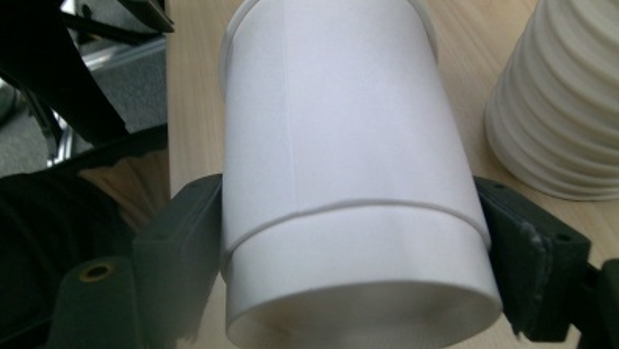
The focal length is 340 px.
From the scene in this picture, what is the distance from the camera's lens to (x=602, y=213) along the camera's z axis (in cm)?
17.0

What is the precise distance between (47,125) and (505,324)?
1.367 m

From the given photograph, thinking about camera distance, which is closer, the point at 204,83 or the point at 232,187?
the point at 232,187

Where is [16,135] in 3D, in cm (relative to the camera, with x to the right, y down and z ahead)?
(-104.2, -13.9, 120.7)

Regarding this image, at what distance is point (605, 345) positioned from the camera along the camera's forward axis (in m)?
0.060

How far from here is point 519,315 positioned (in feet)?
0.237

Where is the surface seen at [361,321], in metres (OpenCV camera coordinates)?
(0.012, 0.035, 0.082)

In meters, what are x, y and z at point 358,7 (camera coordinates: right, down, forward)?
(0.012, -0.042, 0.085)

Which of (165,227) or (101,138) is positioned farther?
(101,138)

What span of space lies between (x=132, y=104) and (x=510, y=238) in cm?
124.8

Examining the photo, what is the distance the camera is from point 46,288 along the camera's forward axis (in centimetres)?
24.8

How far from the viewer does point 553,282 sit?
0.066m

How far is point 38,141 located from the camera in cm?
116.7

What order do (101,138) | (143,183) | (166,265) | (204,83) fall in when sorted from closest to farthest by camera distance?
(166,265) < (204,83) < (143,183) < (101,138)

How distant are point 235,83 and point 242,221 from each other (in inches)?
1.58

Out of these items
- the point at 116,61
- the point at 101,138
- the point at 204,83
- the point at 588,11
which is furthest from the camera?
the point at 116,61

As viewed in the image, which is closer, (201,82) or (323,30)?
(323,30)

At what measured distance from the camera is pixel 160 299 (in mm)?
62

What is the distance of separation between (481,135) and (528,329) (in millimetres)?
152

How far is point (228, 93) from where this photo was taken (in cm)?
9.4

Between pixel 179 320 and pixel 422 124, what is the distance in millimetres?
63

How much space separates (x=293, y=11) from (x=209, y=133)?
0.167 meters

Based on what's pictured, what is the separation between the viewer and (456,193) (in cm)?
7.0
